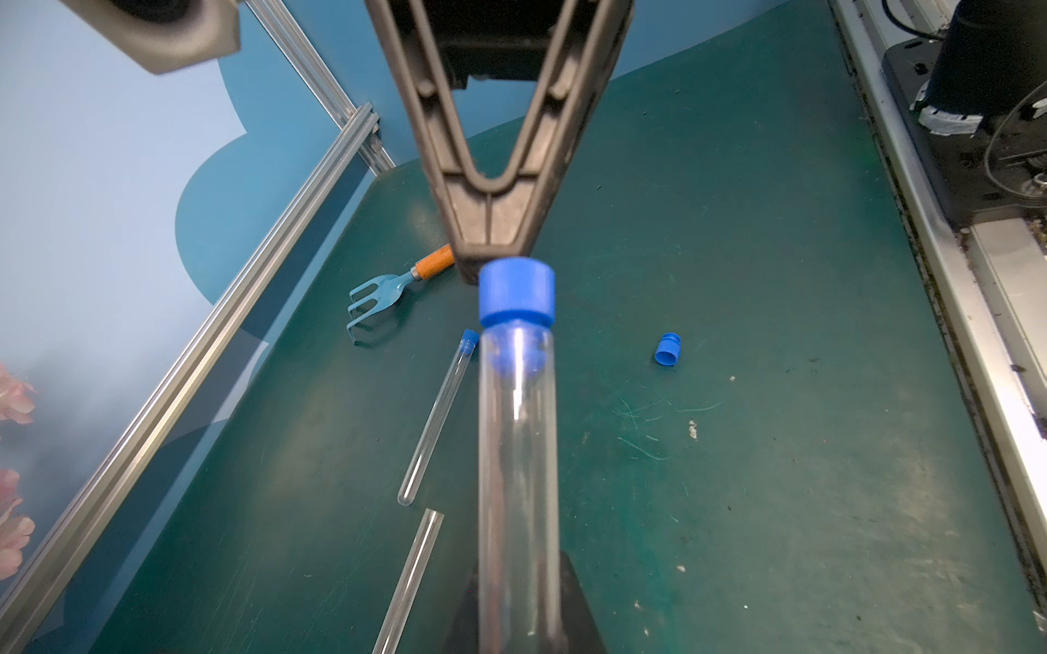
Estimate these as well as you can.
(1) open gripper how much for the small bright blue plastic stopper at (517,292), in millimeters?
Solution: 15 mm
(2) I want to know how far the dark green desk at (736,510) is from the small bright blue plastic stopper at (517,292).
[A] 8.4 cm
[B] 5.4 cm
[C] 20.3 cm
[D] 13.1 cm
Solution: [C] 20.3 cm
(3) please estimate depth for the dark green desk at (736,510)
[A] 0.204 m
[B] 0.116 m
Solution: [A] 0.204 m
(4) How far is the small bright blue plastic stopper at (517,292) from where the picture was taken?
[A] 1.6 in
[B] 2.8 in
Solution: [B] 2.8 in
